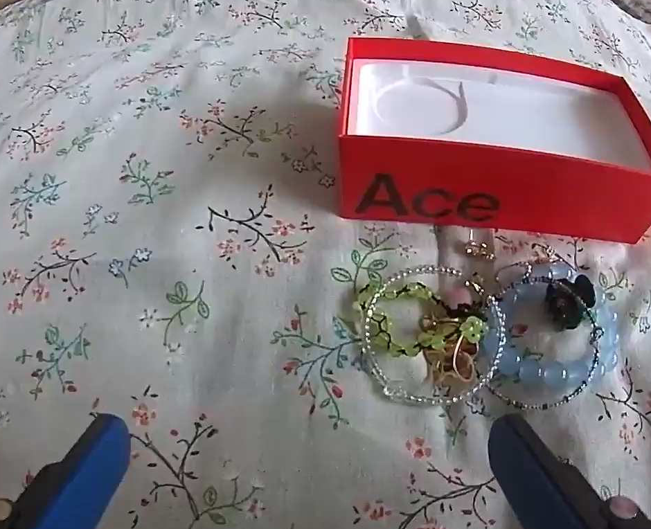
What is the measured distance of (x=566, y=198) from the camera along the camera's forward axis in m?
0.18

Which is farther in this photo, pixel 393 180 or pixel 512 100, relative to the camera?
pixel 512 100

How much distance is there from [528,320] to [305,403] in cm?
10.9

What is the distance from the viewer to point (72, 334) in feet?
0.58

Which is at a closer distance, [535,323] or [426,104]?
[535,323]

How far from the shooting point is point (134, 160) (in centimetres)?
24.3

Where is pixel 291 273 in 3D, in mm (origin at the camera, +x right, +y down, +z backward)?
(-16, 4, -199)

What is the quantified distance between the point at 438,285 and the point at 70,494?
0.17 metres

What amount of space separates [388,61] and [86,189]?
0.646 ft

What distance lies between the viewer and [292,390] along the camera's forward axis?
0.17 meters

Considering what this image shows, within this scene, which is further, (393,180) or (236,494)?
(393,180)

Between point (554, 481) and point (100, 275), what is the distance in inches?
8.13

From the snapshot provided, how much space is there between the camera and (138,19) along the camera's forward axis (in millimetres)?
380

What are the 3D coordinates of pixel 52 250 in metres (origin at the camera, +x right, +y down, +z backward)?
(-0.152, -0.010, -0.204)

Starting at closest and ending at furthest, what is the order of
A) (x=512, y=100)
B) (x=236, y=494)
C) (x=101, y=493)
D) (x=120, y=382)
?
(x=101, y=493), (x=236, y=494), (x=120, y=382), (x=512, y=100)

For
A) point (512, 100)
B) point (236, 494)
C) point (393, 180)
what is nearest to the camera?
point (236, 494)

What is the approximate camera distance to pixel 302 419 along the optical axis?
0.536ft

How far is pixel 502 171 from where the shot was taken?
0.18m

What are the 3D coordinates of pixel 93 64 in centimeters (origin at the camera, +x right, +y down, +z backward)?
(-21.8, -19.7, -33.3)

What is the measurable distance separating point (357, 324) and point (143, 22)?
16.09 inches

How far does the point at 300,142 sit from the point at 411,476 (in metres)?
0.19

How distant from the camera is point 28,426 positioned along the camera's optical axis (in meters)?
0.15

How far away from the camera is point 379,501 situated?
142 mm
